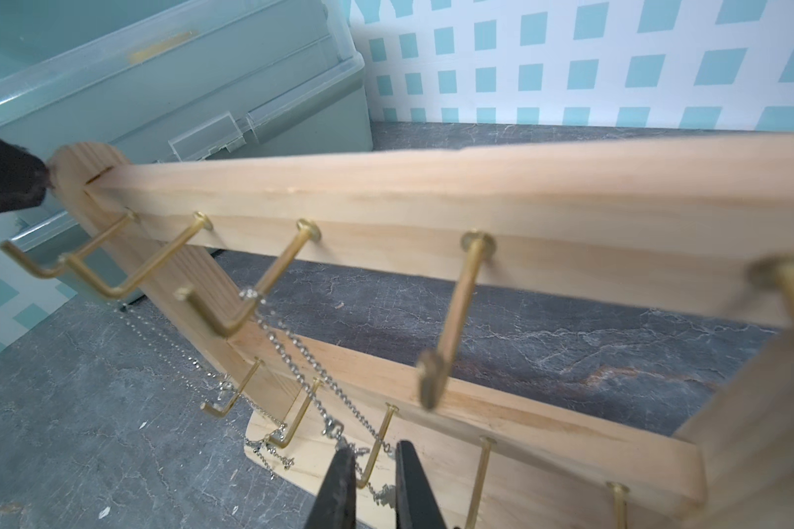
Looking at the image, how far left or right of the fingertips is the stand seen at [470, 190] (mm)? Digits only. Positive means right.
17
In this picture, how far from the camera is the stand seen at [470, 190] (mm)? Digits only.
60
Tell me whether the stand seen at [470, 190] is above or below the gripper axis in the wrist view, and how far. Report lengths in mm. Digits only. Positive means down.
-76
